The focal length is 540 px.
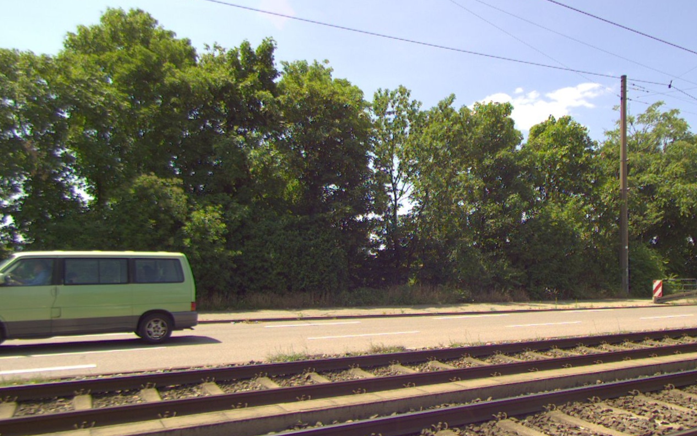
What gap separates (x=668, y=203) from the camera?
33003 mm

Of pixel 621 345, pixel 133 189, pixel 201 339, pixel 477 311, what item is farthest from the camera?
pixel 133 189

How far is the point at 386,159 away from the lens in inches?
1141

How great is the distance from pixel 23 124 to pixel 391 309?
50.7 feet

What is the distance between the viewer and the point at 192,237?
20.4 m

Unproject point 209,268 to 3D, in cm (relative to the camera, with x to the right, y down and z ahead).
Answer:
(-308, 111, 1242)

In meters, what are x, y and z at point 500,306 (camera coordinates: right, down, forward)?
(5.92, 3.28, 20.46)

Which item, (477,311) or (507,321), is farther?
(477,311)

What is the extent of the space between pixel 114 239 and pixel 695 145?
1238 inches

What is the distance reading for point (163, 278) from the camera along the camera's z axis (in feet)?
38.6

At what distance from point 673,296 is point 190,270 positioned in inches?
966

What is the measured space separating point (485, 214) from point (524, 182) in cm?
295

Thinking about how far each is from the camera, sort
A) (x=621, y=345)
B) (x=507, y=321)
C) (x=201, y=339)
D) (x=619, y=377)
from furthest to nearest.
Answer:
1. (x=507, y=321)
2. (x=201, y=339)
3. (x=621, y=345)
4. (x=619, y=377)

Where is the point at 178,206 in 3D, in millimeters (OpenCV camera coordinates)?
(-6243, -382, 20940)

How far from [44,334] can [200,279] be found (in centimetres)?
298

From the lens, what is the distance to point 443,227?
29407 mm

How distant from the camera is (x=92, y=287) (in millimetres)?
11162

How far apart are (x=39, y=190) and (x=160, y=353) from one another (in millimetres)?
13478

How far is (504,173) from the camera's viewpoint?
28.5m

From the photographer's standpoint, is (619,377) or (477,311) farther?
(477,311)

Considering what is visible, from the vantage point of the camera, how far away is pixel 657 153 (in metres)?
32.6

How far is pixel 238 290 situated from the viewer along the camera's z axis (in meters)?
12.4

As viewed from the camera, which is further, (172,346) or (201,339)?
(201,339)
